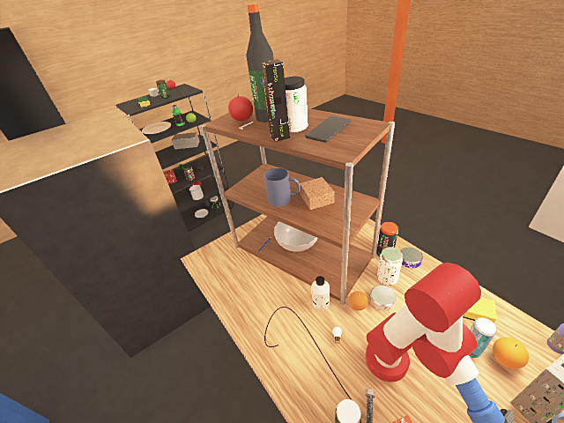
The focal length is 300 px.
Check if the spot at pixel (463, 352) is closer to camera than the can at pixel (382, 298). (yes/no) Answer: yes
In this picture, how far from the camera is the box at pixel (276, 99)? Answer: 748mm from the camera.
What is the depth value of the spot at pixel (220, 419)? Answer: 1434mm, roughly.
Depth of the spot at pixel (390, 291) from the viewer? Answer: It's about 1022mm away.
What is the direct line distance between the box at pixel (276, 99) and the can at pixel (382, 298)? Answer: That's roughly 722mm.
